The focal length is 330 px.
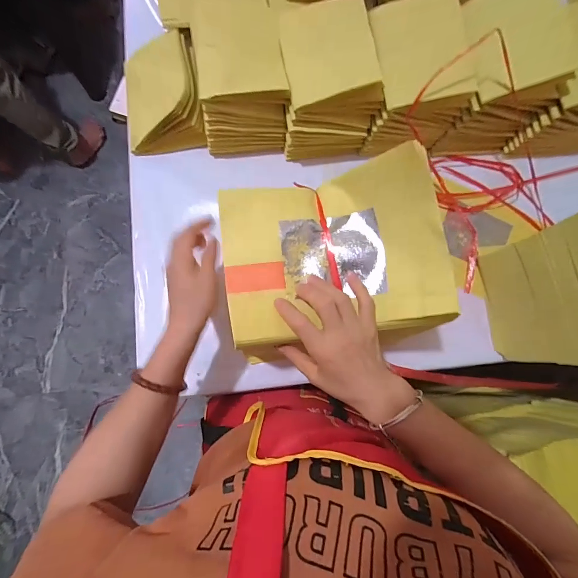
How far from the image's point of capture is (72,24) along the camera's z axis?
132.4cm

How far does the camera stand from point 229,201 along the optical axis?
13.31 inches

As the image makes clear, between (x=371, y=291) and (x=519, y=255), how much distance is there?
0.24m

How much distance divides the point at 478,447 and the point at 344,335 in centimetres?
15.2

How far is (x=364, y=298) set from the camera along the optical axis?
32.4cm

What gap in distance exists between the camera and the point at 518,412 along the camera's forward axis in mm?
589

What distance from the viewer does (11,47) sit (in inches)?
48.01

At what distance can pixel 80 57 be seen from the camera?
1.41 metres

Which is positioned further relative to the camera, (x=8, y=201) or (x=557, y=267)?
(x=8, y=201)

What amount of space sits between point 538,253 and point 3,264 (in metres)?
1.87

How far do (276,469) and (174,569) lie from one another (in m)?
0.07

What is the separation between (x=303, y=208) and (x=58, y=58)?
166.6cm

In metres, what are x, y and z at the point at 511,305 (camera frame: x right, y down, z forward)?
(0.307, 0.023, 0.451)

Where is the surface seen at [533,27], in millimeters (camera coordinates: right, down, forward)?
(316, -338, 423)

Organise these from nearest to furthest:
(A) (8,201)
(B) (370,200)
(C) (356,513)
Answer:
(C) (356,513) → (B) (370,200) → (A) (8,201)

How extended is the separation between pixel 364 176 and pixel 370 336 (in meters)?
0.16

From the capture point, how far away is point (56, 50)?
4.426ft

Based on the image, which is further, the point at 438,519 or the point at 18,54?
the point at 18,54

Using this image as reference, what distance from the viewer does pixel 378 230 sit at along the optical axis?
1.100 feet

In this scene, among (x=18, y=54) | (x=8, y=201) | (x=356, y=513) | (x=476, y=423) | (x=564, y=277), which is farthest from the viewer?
(x=8, y=201)

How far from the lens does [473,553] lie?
0.588 feet

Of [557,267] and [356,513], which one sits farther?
[557,267]

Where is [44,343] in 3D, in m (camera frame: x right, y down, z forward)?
(-1.004, 0.224, 1.342)
